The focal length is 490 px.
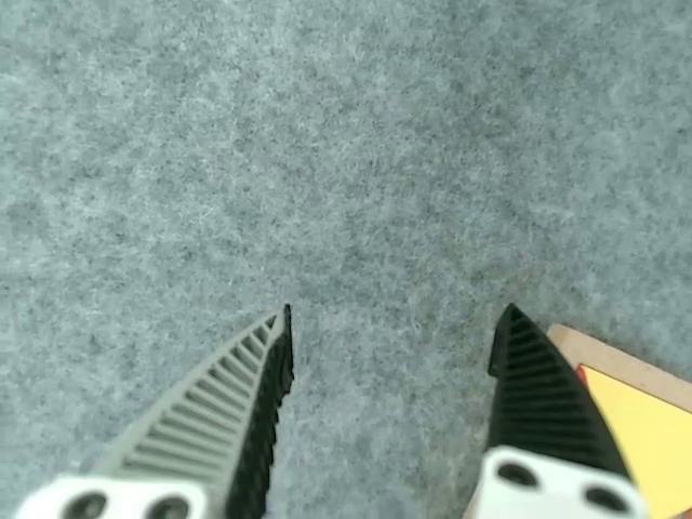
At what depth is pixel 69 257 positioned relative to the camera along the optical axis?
14.9cm

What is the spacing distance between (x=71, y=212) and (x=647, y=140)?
0.19 m

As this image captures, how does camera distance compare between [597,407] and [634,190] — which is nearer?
[597,407]

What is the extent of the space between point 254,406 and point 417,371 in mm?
80

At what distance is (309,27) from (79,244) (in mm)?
96

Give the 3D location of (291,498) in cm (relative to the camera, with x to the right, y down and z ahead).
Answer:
(-1.5, 7.9, 16.1)

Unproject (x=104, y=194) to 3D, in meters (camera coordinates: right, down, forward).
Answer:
(-0.070, -0.019, 0.149)

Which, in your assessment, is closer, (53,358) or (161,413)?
(161,413)

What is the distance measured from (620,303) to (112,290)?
167mm

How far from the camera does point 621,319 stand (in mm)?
169

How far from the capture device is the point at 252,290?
155 mm

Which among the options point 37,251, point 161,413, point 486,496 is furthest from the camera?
point 37,251

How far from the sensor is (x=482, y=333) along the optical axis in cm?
16.3

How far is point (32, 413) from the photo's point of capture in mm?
151

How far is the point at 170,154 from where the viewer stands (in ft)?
0.49

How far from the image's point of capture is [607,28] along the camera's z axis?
6.37 inches

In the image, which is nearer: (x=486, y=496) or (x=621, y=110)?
(x=486, y=496)

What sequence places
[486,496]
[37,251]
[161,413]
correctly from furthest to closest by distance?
[37,251]
[161,413]
[486,496]

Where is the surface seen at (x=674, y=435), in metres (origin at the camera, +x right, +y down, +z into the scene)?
(0.113, 0.060, 0.165)

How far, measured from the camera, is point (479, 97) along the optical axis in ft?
0.52

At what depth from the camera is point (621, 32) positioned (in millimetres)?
162

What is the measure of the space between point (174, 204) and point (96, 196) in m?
0.02

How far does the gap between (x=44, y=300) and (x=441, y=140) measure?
0.13 meters
